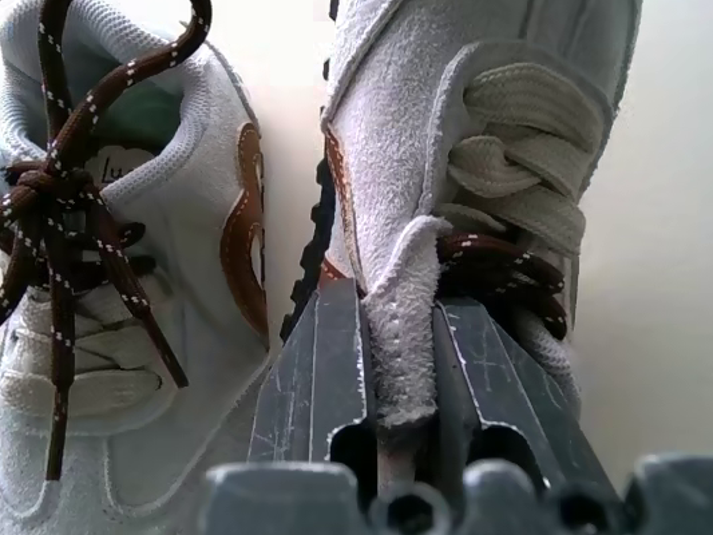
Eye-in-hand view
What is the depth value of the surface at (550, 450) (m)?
I'd estimate 0.061 meters.
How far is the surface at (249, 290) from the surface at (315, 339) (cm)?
Roughly 9.2 centimeters.
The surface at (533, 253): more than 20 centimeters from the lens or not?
nope
